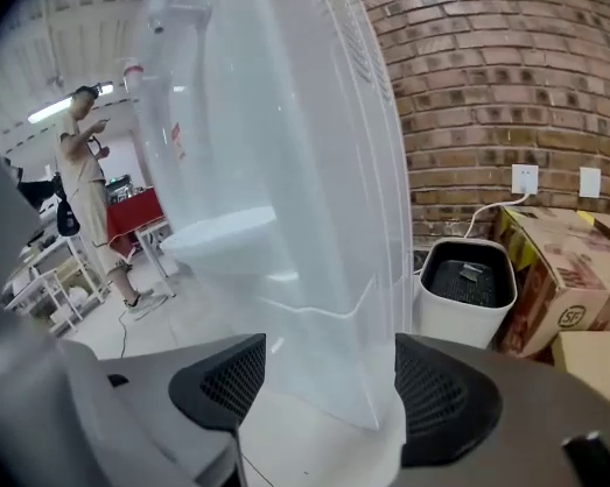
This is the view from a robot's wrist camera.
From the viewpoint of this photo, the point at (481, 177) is 36.9 centimeters away.
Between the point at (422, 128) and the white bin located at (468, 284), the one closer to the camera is the white bin located at (468, 284).
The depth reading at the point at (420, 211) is 55.5 centimeters.
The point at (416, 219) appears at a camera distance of 57.8 centimeters.
